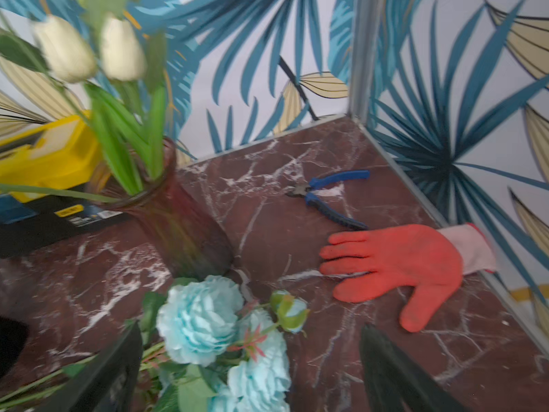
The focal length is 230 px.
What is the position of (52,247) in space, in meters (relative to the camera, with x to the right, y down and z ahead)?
(-0.501, 0.087, 0.469)

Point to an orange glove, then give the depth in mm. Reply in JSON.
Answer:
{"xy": [398, 264], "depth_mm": 342}

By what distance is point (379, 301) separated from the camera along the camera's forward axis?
1.080ft

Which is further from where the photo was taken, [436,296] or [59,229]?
[59,229]

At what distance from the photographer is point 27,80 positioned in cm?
38.9

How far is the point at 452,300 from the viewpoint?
1.053ft

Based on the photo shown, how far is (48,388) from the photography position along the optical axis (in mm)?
309

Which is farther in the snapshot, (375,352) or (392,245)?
(392,245)

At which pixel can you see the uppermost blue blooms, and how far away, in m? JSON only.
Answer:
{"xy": [199, 319], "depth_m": 0.201}

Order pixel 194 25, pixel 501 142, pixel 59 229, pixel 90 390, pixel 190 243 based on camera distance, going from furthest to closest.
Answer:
1. pixel 59 229
2. pixel 194 25
3. pixel 501 142
4. pixel 190 243
5. pixel 90 390

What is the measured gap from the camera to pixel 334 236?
0.373m

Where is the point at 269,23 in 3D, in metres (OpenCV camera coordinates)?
(-0.011, -0.328, 0.442)

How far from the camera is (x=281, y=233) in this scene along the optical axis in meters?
0.411

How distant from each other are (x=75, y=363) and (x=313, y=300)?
0.369 meters

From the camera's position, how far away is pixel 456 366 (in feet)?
0.926

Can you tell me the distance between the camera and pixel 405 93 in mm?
439

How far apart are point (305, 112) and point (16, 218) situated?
25.24 inches

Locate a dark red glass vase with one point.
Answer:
(174, 221)

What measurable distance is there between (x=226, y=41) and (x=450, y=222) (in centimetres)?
50.9

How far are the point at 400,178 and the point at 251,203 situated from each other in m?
0.275
